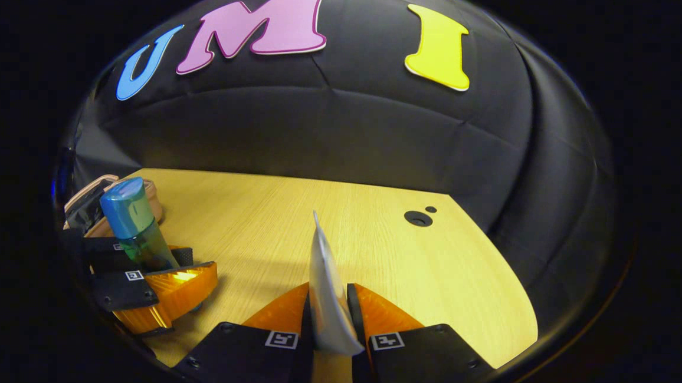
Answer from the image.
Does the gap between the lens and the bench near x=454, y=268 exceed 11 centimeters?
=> Yes.
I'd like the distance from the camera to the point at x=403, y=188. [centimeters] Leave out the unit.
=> 45.1
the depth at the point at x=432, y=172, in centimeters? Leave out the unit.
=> 41.7
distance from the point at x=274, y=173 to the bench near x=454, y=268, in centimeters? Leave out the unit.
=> 43.8
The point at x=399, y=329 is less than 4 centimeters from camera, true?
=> No.
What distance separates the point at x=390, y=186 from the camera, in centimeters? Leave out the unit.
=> 45.0
